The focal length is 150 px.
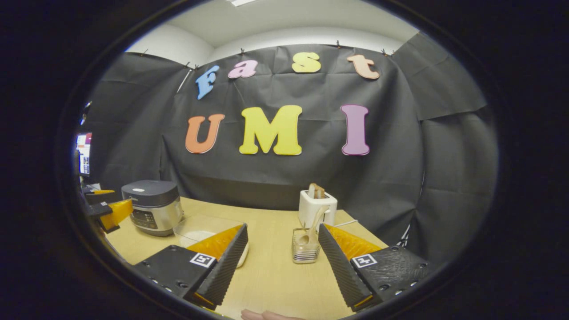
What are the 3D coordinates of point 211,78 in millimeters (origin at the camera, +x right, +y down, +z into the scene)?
(-574, -893, 862)

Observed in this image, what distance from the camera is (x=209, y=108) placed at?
0.865 meters

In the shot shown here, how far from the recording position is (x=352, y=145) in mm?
673

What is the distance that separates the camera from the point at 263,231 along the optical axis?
57.0 cm

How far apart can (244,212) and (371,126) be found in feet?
2.882

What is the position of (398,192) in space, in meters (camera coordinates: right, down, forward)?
(0.675, 0.127, 0.643)

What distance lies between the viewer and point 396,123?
0.609 m

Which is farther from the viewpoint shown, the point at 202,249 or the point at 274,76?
the point at 274,76

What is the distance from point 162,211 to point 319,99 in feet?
3.075

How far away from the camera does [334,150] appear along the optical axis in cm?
70.2

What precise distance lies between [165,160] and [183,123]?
364 mm

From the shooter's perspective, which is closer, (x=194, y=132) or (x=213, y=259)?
(x=213, y=259)

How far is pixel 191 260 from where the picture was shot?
0.204 feet

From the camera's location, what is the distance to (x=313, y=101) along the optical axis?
0.722 metres

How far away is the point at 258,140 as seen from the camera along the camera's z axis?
79.9 cm

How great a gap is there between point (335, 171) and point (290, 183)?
9.87 inches

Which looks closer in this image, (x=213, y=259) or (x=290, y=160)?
(x=213, y=259)
